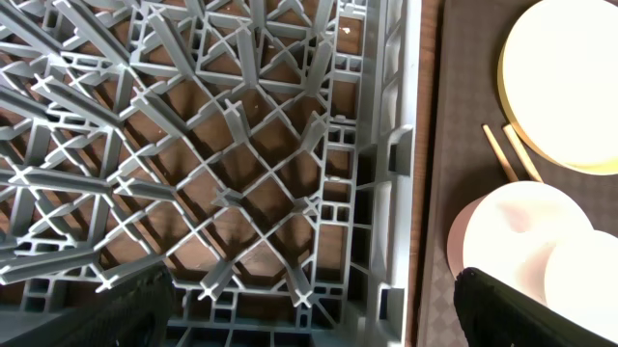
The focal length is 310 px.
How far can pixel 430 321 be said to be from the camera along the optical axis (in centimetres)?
27.5

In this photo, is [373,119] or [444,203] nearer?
[373,119]

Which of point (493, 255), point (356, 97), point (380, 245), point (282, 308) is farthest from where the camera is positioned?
point (356, 97)

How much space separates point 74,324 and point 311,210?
8.10 inches

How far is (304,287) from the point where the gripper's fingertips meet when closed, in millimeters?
143

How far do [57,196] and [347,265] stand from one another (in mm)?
242

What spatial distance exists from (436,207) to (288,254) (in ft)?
0.466

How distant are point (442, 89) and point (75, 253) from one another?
335 millimetres

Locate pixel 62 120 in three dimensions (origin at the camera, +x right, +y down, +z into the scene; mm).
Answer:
(-197, -43, 245)

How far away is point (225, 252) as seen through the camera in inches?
10.32

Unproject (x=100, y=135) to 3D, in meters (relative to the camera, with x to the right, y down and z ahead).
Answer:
(-0.174, -0.032, 0.257)

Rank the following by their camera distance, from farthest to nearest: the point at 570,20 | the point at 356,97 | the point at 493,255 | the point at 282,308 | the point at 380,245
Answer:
1. the point at 570,20
2. the point at 356,97
3. the point at 282,308
4. the point at 493,255
5. the point at 380,245

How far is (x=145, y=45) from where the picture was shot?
258mm

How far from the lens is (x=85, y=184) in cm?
21.9

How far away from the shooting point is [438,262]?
0.283 metres

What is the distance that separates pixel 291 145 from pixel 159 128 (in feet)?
0.369

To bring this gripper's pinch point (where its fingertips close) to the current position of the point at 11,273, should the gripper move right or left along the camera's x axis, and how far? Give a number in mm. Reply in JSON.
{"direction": "left", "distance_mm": 159}

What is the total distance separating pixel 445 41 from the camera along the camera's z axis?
0.309 metres

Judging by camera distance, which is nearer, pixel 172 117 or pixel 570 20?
pixel 172 117

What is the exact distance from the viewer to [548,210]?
255 mm

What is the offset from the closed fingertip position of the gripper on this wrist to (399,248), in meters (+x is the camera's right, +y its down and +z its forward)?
(0.052, 0.009, 0.086)

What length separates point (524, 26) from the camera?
30.8 centimetres

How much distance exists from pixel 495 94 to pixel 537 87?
4.6 centimetres

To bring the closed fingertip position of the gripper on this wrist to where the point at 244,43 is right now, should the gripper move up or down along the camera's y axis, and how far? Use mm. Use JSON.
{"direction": "up", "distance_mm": 119}

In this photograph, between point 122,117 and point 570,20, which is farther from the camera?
point 570,20

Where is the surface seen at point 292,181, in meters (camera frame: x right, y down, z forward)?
(-0.017, 0.007, 0.273)

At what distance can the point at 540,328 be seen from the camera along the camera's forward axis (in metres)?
0.060
